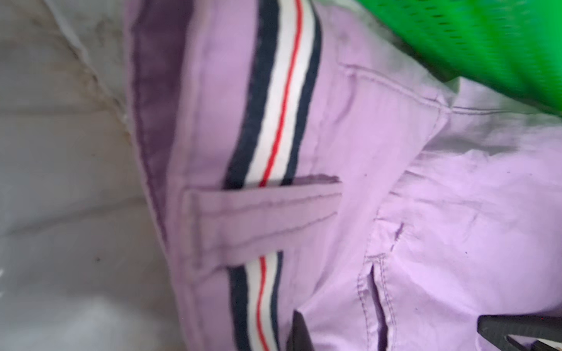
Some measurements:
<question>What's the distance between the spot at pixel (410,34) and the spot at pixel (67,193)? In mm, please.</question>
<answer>169</answer>
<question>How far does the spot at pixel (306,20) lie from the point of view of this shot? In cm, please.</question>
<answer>6</answer>
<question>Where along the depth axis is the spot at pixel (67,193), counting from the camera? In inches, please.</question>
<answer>4</answer>
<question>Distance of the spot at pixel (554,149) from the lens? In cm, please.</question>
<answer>16</answer>
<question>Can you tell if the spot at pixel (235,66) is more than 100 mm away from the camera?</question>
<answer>no</answer>
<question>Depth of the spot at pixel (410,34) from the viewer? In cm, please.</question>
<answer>14</answer>
